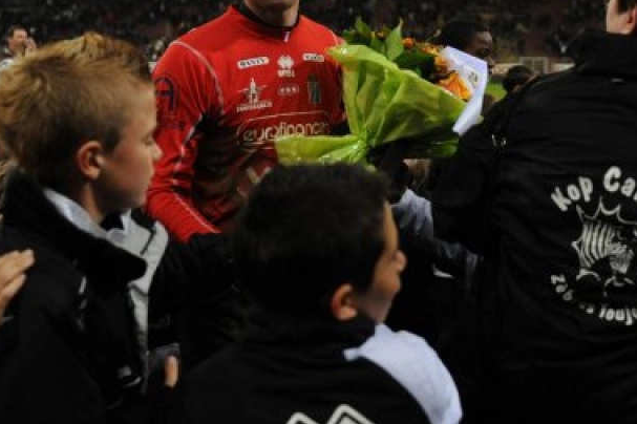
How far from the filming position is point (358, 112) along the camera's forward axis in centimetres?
246

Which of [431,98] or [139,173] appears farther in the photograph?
[431,98]

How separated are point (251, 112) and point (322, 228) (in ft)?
4.21

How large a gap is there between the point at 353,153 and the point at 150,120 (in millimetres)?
641

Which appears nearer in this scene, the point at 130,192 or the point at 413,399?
the point at 413,399

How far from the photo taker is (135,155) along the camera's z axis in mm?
1904

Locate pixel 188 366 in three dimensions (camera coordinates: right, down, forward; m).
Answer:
(-0.42, 0.50, 2.87)

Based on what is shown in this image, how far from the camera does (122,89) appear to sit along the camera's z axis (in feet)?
6.20

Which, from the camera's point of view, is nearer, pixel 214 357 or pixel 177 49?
pixel 214 357

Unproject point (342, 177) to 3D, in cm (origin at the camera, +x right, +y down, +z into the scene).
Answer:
(5, -7, 169)

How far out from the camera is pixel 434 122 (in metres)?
2.33

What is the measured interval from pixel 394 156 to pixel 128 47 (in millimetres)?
775

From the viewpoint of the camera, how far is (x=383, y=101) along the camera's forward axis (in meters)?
2.33

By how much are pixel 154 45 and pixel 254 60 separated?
86.7 feet

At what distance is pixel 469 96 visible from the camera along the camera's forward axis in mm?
2512

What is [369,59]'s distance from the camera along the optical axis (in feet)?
7.67

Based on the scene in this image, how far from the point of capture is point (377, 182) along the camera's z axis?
1740 mm

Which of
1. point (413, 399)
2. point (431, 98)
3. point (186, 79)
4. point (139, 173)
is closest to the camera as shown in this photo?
point (413, 399)

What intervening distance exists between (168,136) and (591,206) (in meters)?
1.36

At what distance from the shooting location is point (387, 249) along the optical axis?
1692 mm

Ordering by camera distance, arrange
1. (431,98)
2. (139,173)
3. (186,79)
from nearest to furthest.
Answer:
1. (139,173)
2. (431,98)
3. (186,79)

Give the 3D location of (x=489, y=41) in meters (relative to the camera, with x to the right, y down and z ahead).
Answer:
(1.06, -1.06, 5.36)

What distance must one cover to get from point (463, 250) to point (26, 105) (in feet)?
4.95
